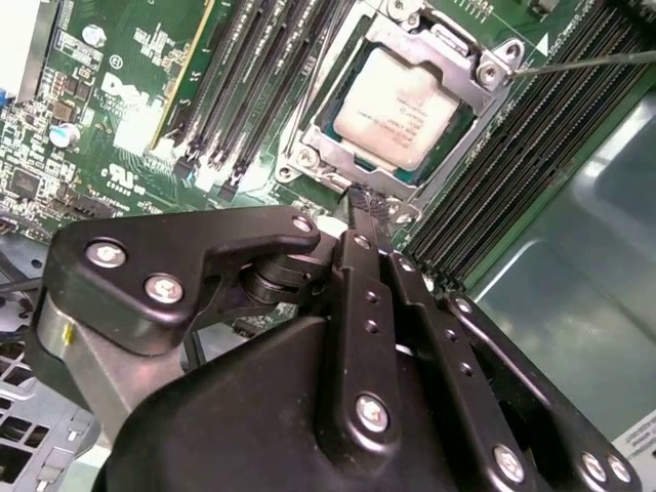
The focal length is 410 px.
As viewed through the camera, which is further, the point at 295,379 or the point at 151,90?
the point at 151,90

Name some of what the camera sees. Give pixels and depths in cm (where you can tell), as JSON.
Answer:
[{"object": "cpu cover", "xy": [452, 52], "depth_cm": 15.5}, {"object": "thin metal locking lever", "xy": [590, 60]}]

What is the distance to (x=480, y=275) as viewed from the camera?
217 millimetres

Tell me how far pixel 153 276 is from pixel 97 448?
12.5cm

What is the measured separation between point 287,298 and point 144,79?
121 mm

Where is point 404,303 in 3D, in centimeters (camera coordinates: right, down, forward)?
(2.0, 1.6, 10.6)

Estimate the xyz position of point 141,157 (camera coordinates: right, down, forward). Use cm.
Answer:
(-8.4, -4.0, 18.5)

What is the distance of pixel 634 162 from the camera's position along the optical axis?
0.562 ft

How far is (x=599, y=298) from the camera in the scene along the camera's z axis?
0.510ft

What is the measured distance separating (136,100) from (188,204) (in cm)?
5.0

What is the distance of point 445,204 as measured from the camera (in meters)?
0.196

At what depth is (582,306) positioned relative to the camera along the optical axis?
160 millimetres

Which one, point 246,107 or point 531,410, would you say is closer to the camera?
point 531,410

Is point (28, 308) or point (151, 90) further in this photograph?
point (28, 308)

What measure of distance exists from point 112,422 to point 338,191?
0.467ft

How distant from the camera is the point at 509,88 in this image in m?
0.173

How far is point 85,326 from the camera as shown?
6.8cm

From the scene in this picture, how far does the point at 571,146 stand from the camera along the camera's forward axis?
0.605 feet
